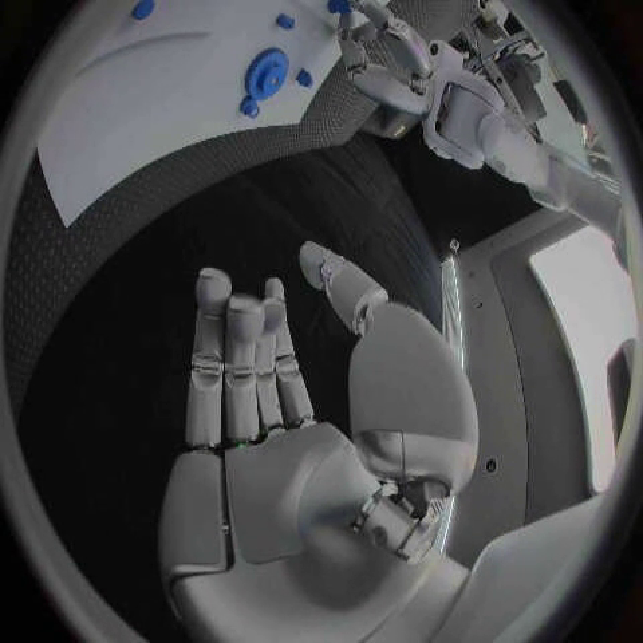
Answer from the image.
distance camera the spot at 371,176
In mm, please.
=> 1557 mm.
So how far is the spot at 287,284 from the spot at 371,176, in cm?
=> 150.7 cm.
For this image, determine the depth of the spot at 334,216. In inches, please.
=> 41.7 in.
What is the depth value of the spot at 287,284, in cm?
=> 73.8 cm.
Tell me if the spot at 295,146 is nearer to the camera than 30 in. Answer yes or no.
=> Yes.
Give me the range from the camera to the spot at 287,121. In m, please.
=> 0.249 m.
